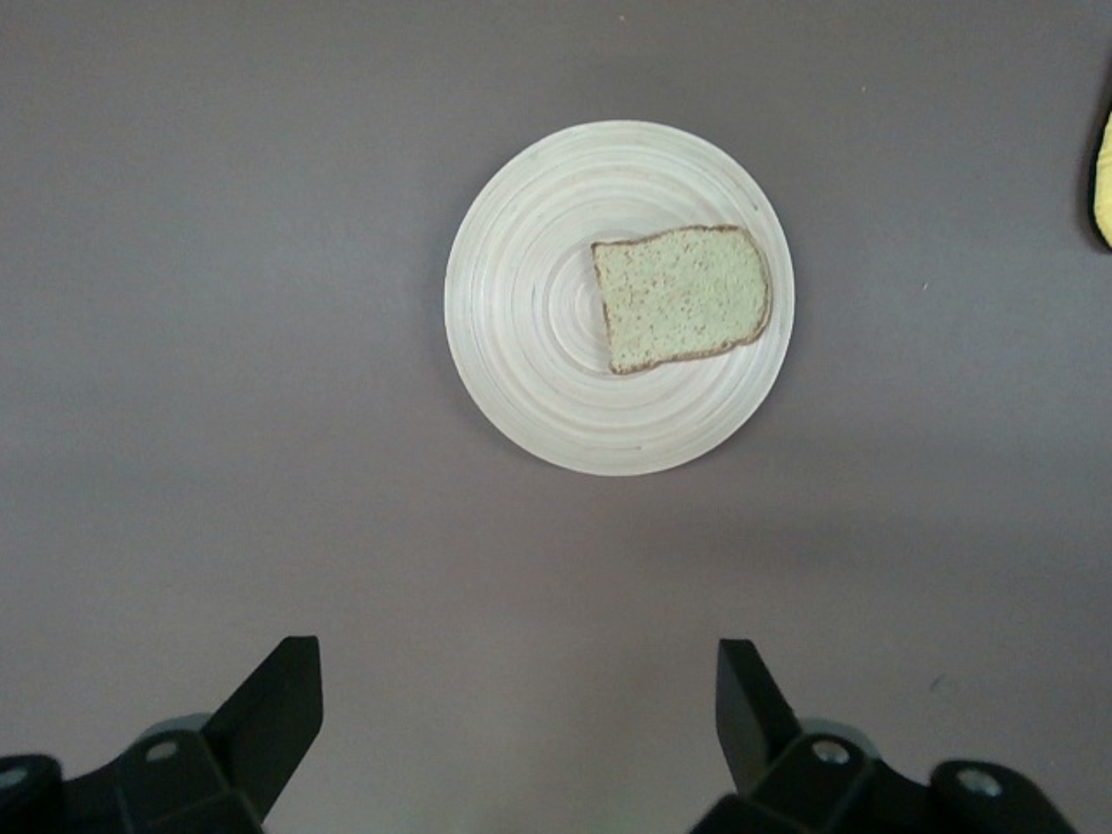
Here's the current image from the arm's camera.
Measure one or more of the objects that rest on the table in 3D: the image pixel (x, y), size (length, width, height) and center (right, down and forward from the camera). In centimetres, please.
1. white round plate: [523, 320], [30.0, 29.9, 3.3], [5.6, -9.9, 60.3] cm

